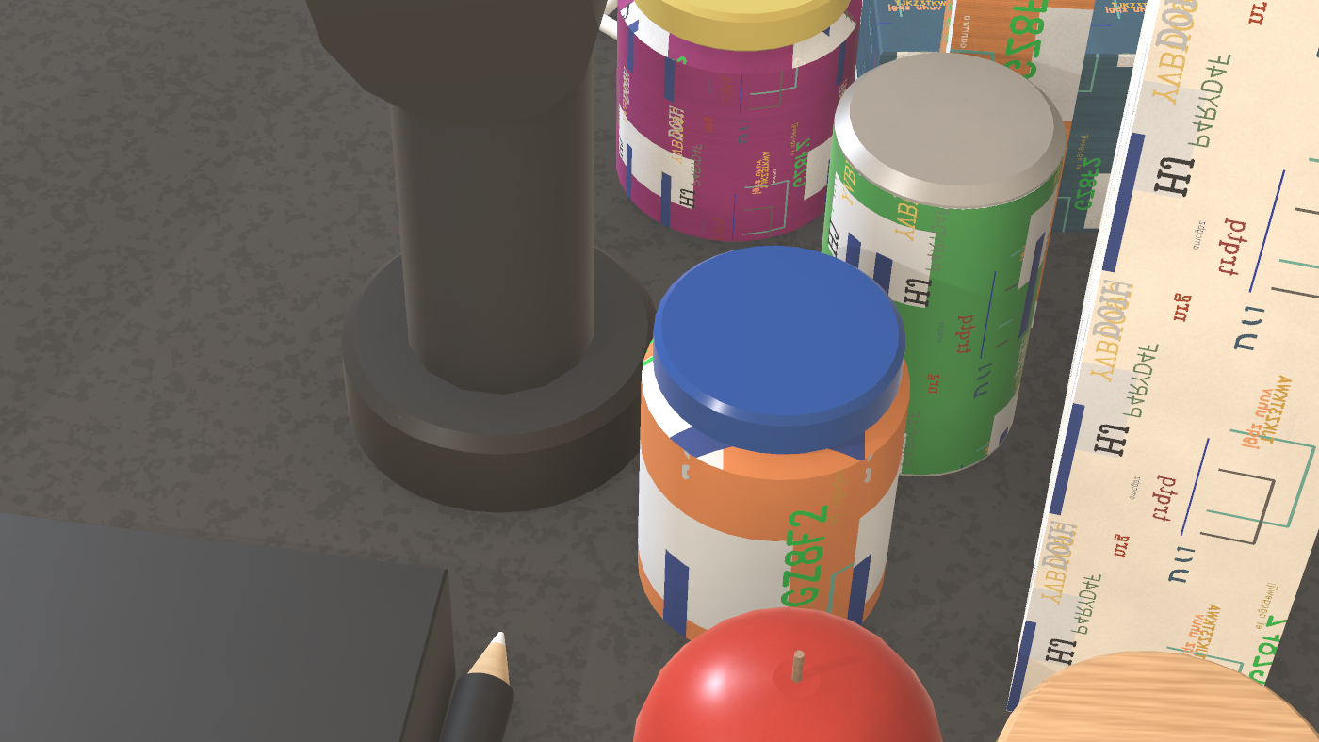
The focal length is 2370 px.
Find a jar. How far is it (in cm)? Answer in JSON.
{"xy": [770, 439], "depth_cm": 62.0}
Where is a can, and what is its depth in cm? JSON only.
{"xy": [949, 234], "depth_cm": 66.2}
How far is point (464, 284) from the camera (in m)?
0.684
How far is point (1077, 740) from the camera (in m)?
0.547
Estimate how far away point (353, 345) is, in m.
0.729
